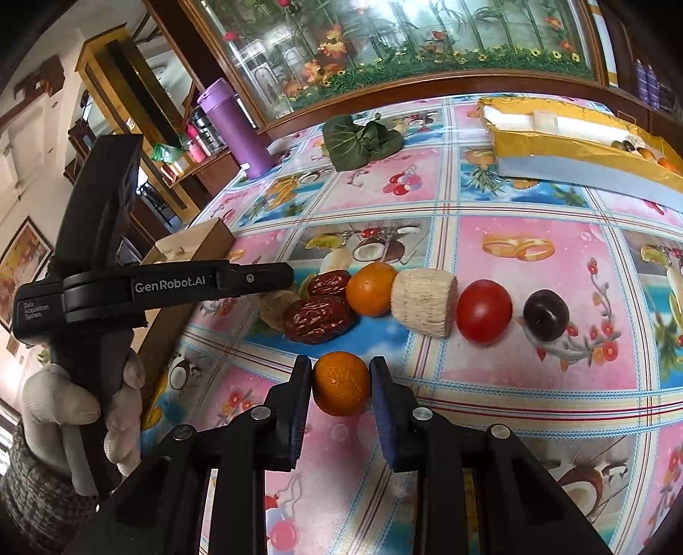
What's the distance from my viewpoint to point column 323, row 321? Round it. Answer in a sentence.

By my estimate, point column 323, row 321 is 6 in from the camera.

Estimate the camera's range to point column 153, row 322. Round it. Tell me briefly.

Point column 153, row 322 sits 8 in from the camera.

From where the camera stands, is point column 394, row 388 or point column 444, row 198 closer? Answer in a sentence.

In the depth comparison of point column 394, row 388 and point column 444, row 198, the closer one is point column 394, row 388.

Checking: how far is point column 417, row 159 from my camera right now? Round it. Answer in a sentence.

Seen from the camera, point column 417, row 159 lies at a depth of 10 in.

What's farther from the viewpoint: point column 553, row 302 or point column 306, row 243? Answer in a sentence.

Measured from the camera, the farther of point column 553, row 302 and point column 306, row 243 is point column 306, row 243.

